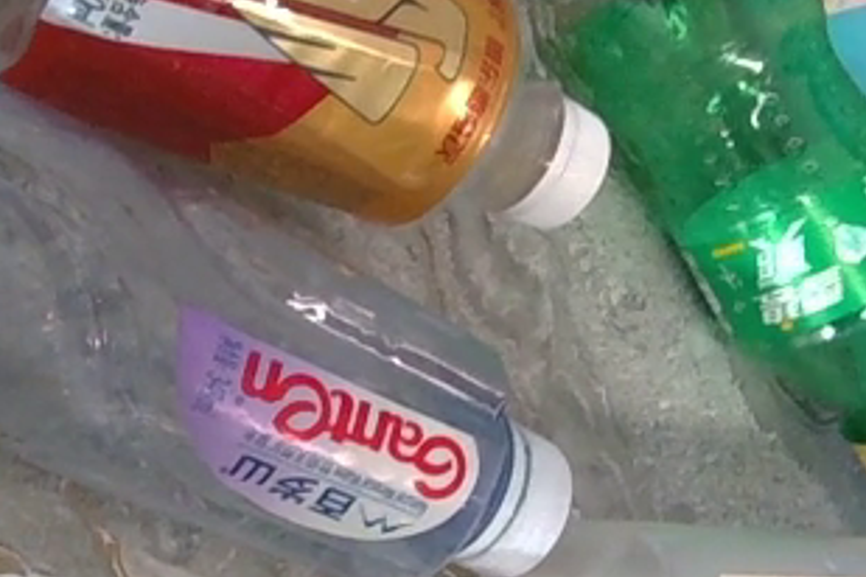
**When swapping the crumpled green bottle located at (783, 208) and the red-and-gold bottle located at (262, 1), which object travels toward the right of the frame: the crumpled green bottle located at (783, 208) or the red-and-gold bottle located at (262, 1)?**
the red-and-gold bottle

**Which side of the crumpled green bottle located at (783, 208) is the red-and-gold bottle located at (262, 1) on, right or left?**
left

